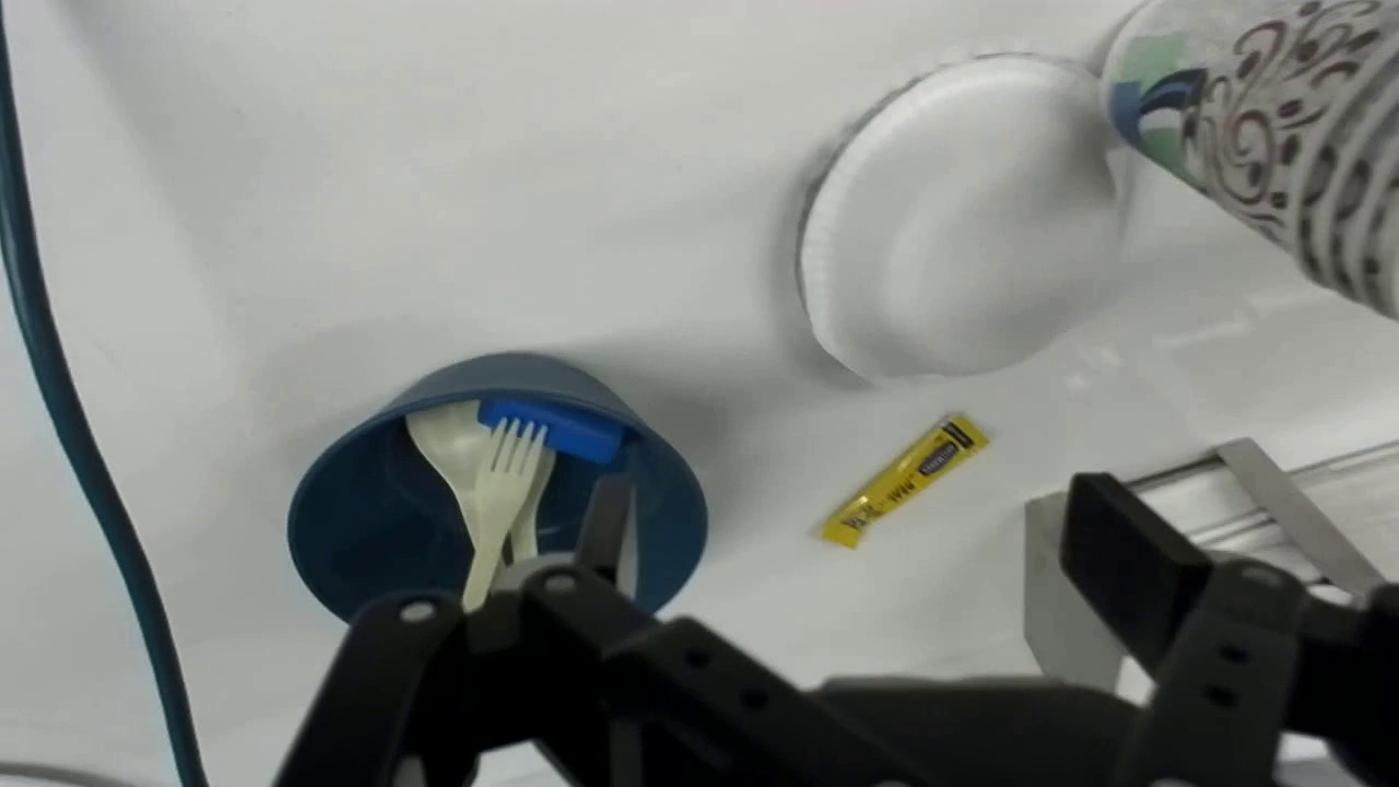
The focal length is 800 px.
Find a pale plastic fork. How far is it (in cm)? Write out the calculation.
Location: (512, 457)
Opposite edges: (465, 586), (525, 425)
Apparent size = √((525 - 465)² + (586 - 425)²) = 172 px
Physical size ≈ 8.4 cm
Depth = focal length × physical size / apparent size = 800 × 8.4 / 172 = 39.1 cm
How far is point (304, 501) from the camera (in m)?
0.339
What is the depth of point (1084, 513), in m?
0.152
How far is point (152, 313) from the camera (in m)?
0.330
